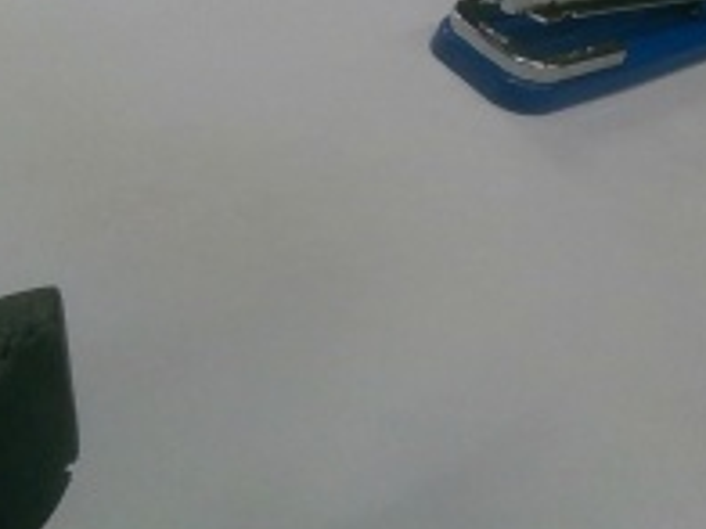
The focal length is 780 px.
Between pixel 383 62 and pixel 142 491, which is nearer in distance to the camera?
pixel 142 491

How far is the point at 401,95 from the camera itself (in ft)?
0.868

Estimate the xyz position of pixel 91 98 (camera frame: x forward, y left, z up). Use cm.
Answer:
(24.0, 8.1, 5.1)

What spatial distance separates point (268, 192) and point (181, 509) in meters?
0.098

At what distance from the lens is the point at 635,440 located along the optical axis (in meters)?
0.175

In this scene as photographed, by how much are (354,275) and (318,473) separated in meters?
0.058

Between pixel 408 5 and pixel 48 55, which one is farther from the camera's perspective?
pixel 408 5

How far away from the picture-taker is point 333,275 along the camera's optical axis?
19.9 cm

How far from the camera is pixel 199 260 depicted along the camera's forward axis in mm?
197

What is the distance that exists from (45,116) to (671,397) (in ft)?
0.621

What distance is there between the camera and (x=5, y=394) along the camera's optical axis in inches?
2.88

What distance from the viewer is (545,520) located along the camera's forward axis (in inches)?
6.22

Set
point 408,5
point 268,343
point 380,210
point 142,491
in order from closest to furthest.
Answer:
point 142,491, point 268,343, point 380,210, point 408,5

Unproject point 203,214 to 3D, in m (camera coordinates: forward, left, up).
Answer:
(0.209, 0.040, 0.014)

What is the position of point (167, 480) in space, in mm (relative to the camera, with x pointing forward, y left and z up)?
(153, 37, -43)

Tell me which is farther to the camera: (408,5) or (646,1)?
(408,5)

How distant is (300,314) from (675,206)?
126 millimetres

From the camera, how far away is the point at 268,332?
18.3 centimetres

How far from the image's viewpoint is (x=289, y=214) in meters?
0.214

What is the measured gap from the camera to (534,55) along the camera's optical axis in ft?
0.864

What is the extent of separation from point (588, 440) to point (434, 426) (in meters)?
0.035

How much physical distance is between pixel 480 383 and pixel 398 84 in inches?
4.98

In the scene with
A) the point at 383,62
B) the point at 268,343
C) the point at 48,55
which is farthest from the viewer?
the point at 383,62
